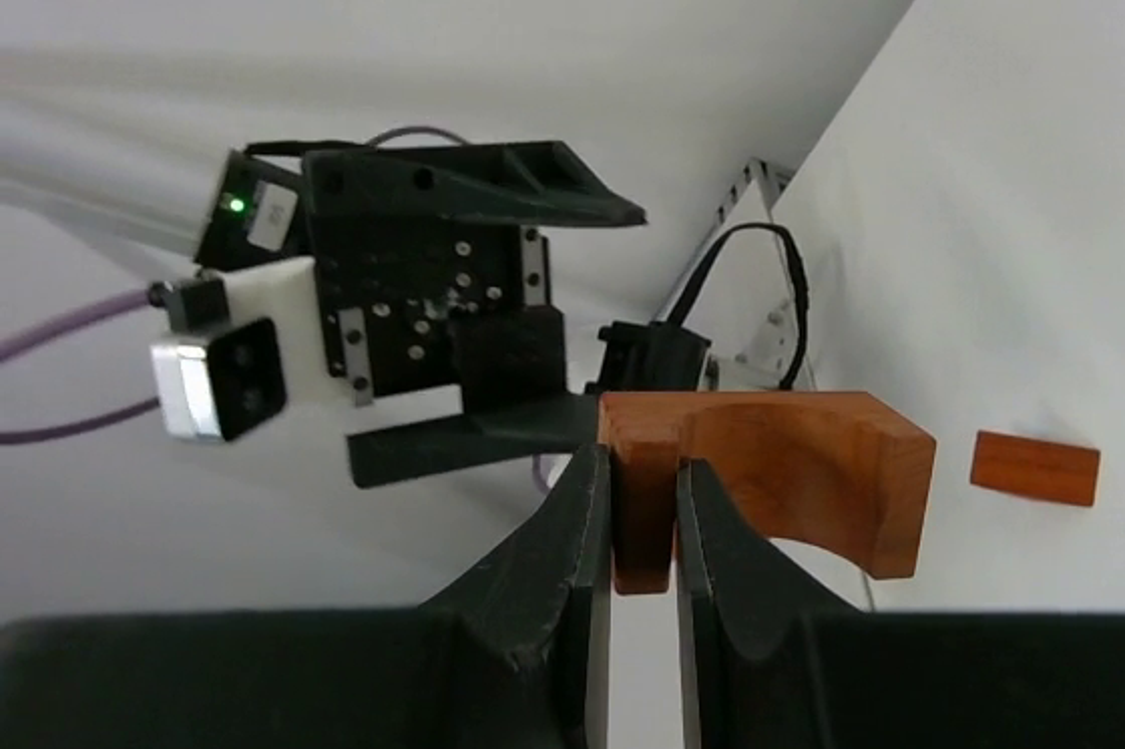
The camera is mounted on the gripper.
**camera to the small block at pixel x=1011, y=464 distance pls
(Unit: cm) Leave out the unit.**
41.0

**How broad is the small block at pixel x=1011, y=464, in cm? Leave out the unit.**
2.9

